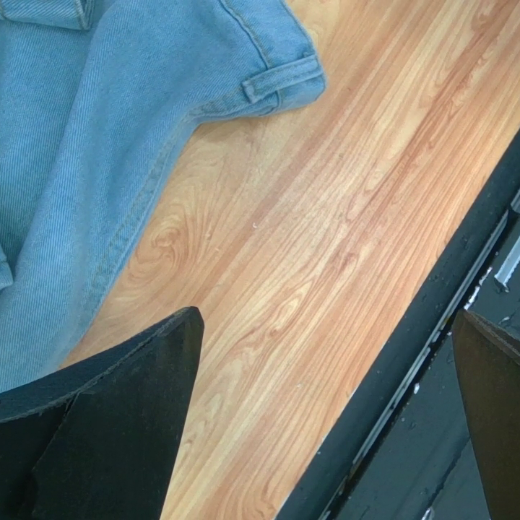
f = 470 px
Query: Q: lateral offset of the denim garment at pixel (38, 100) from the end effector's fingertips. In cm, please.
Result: Left by 15.9 cm.
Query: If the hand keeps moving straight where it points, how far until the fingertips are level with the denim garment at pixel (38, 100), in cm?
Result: 14.9 cm.
